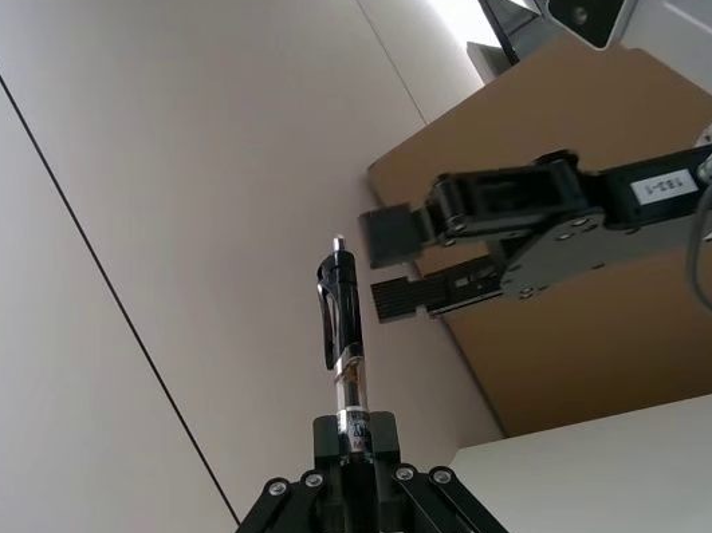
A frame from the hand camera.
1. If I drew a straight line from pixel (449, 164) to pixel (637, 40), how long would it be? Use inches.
about 25.2 inches
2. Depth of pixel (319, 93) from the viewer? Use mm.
about 977 millimetres
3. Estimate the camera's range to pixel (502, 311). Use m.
about 0.947 metres
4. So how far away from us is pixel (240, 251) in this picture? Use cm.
about 69.1 centimetres
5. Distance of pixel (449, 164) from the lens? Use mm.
about 911 millimetres
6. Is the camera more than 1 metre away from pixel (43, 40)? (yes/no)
no
